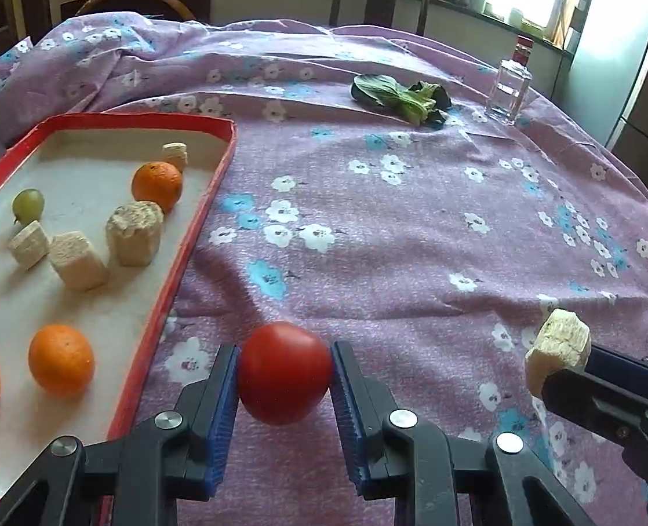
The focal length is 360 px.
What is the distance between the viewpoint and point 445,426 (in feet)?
0.55

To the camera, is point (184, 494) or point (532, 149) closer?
point (184, 494)

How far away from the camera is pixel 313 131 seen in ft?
1.10

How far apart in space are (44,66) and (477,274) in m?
0.46

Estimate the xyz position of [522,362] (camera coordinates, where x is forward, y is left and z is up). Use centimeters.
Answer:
(19.7, -12.8, -6.2)

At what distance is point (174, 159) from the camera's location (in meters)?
0.24

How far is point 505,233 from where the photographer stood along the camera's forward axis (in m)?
0.28

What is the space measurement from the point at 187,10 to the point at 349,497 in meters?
1.73

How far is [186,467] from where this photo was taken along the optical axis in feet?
0.22

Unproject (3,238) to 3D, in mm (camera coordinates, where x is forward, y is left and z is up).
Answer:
(190, 241, 19)

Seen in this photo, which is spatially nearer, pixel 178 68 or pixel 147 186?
pixel 147 186

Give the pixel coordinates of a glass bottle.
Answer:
(507, 94)

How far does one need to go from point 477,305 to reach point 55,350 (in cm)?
24.0

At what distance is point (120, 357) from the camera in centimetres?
16.0

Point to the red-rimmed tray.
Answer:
(186, 236)

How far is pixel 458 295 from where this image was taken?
22.2 cm

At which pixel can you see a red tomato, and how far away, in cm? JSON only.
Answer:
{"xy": [283, 371], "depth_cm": 10.5}

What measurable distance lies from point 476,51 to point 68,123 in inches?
66.54

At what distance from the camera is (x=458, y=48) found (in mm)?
1345

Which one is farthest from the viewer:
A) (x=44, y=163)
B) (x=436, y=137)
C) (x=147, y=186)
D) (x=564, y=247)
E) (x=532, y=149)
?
(x=532, y=149)

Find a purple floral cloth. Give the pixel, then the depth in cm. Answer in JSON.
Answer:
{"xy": [394, 225], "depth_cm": 26.2}
